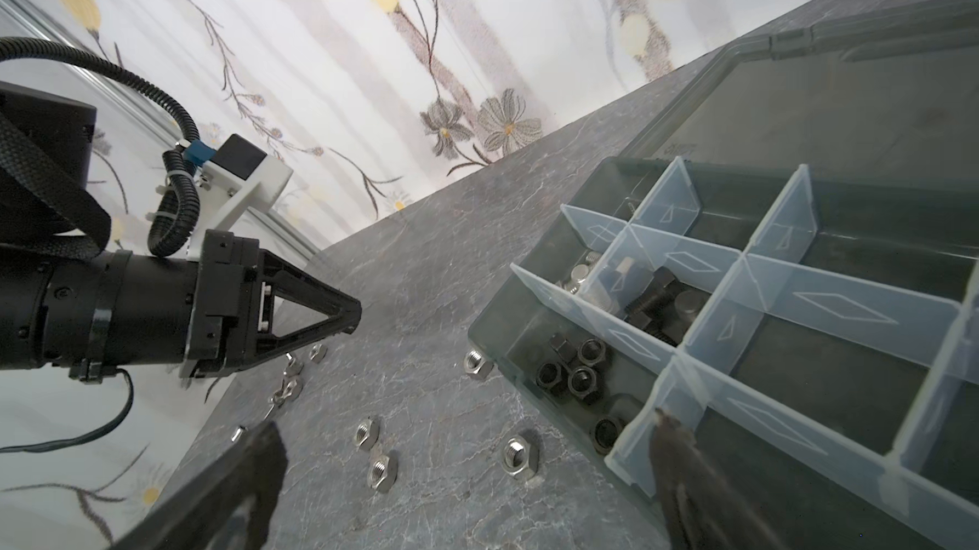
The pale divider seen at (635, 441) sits 122 mm from the gripper's fingertips.
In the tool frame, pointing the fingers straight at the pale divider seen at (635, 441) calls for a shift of 81 mm right and 75 mm down.
